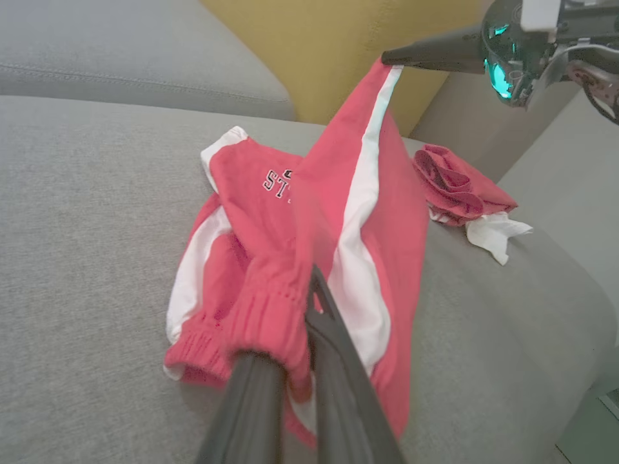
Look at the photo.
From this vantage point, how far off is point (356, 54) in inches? In camera coordinates, point (356, 54) has a depth of 24 inches.
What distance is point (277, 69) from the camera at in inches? The camera depth at point (277, 69) is 31 inches.
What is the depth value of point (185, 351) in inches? In this image, the depth of point (185, 351) is roughly 6 inches.
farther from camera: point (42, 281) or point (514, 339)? Of the two, point (42, 281) and point (514, 339), the farther is point (514, 339).
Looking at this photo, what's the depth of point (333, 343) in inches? From the lens, point (333, 343) is about 3 inches away.
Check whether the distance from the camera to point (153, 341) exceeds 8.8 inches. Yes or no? No.
